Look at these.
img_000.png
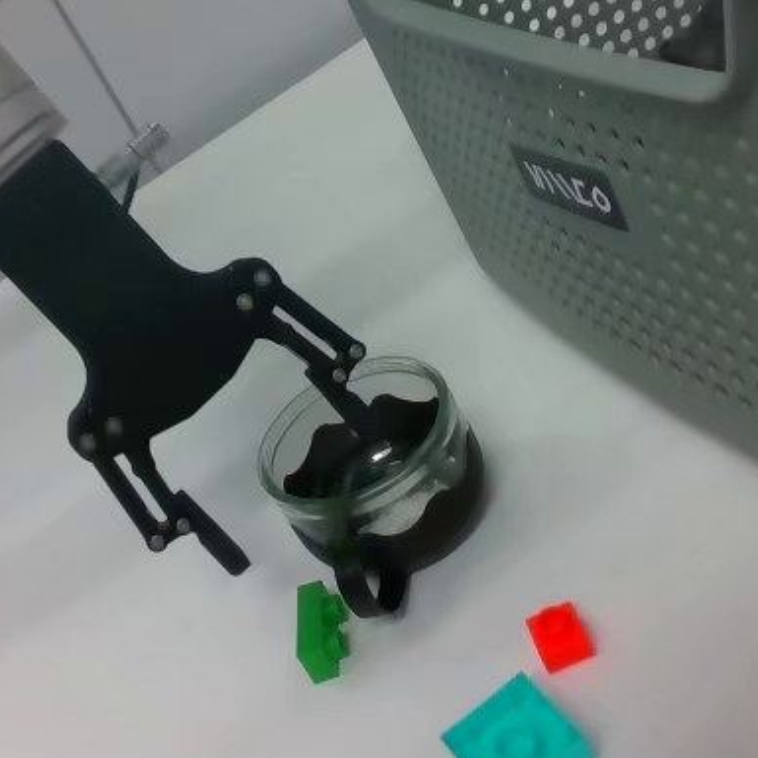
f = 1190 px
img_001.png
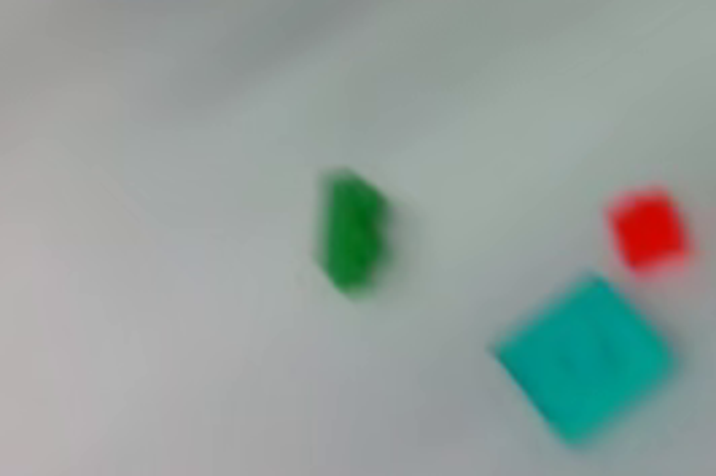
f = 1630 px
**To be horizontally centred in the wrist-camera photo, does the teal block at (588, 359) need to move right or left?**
Left

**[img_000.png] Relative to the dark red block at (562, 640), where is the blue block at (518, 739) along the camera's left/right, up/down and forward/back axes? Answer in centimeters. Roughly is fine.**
2 centimetres to the left, then 2 centimetres down, then 2 centimetres back

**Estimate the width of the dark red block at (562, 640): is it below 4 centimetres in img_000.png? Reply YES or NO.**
YES

